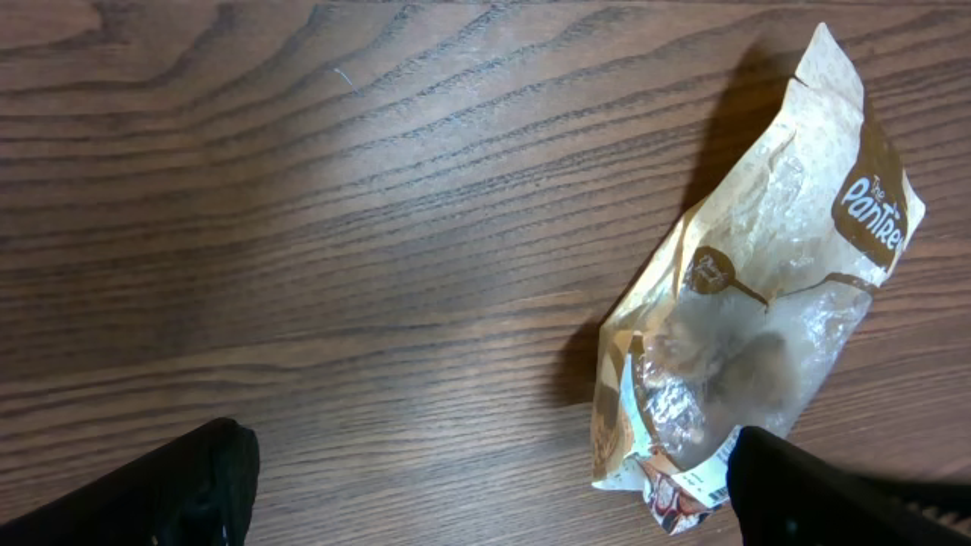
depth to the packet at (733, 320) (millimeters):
228
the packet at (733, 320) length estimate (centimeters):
19.2
